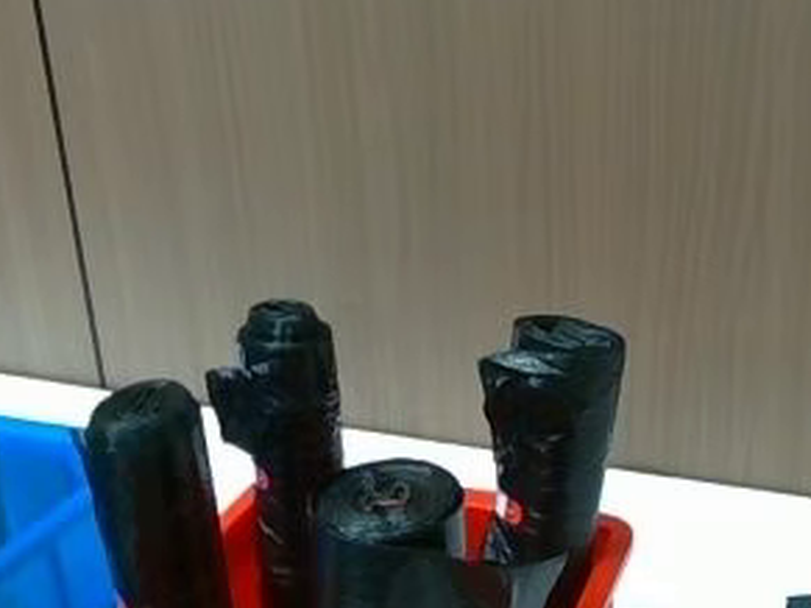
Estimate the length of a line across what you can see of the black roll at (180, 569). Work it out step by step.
Physical span ≈ 3.7 cm
Opposite edges: (112, 579), (223, 563)
Span in pixels = √((223 − 112)² + (579 − 563)²) = 112 px
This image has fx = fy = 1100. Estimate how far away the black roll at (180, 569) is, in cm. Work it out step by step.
Depth = focal length × physical span / span in pixels = 1100 × 3.7 / 112 = 36.3 cm
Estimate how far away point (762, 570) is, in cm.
56.4
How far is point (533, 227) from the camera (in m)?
0.623
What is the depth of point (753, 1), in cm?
54.2
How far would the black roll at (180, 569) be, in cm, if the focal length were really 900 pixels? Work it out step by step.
Depth = focal length × physical span / span in pixels = 900 × 3.7 / 112 = 29.7 cm
